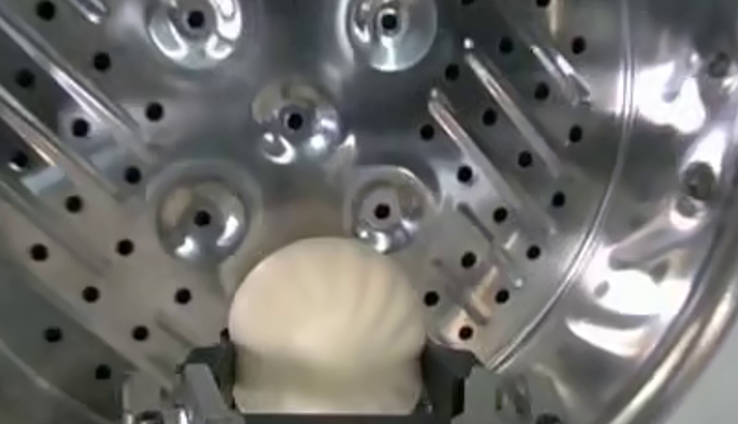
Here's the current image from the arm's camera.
(1) Tell me the distance from the viewpoint to the surface at [111, 21]. I need it in centimeters.
Solution: 19.7 centimetres.
(2) how far between the surface at [111, 21] and the surface at [332, 263]
I need it in centimeters.
Solution: 11.6 centimetres.
(3) Would you say the surface at [661, 191] sits under 50 centimetres away from the camera? (Y/N)
Solution: Y.
